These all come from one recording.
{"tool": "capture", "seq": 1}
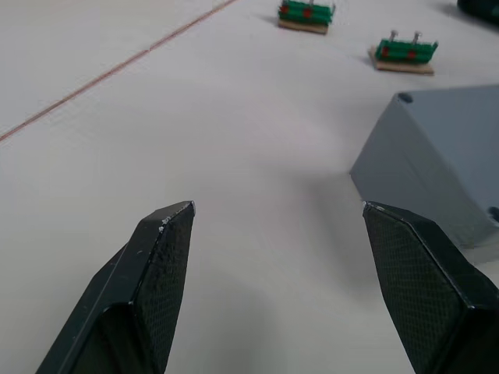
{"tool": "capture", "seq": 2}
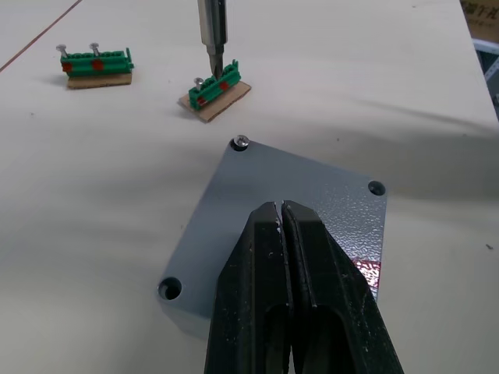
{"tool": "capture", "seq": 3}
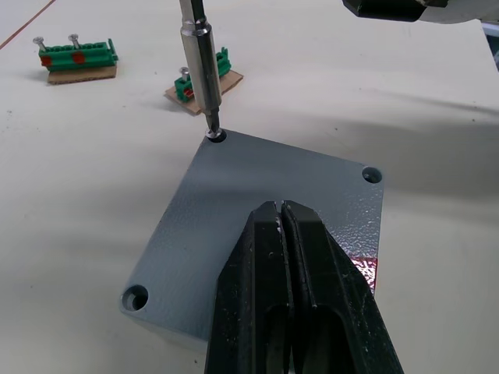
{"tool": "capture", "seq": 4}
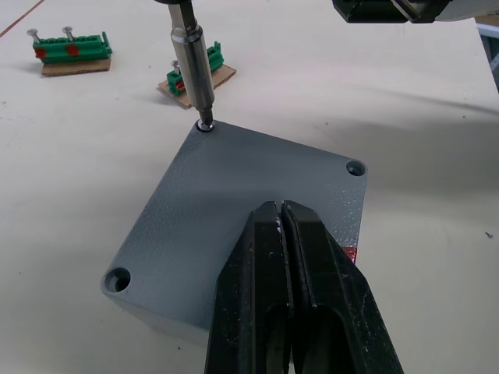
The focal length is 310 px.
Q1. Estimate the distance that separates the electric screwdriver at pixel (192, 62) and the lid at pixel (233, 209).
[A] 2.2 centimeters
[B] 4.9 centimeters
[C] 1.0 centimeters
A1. [B]

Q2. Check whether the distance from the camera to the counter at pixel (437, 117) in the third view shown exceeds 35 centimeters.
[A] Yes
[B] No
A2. [B]

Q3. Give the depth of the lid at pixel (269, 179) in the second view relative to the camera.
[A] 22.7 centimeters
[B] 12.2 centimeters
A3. [B]

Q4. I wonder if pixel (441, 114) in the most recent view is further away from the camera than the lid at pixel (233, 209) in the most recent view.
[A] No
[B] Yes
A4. [B]

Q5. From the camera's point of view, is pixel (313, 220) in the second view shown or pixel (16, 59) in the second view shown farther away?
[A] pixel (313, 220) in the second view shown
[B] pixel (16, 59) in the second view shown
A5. [B]

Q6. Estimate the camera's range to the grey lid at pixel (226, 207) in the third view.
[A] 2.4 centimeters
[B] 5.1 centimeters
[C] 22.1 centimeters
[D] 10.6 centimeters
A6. [D]

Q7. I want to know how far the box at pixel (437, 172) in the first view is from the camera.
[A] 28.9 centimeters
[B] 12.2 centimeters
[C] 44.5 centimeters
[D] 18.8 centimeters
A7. [B]

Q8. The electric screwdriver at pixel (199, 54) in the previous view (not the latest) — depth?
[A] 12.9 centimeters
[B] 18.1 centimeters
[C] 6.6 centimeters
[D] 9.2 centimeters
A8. [D]

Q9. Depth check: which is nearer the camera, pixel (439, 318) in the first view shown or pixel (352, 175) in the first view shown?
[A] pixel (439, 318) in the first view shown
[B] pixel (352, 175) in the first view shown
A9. [A]

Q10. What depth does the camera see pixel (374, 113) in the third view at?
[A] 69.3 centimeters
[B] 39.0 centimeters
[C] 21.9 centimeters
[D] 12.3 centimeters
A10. [C]

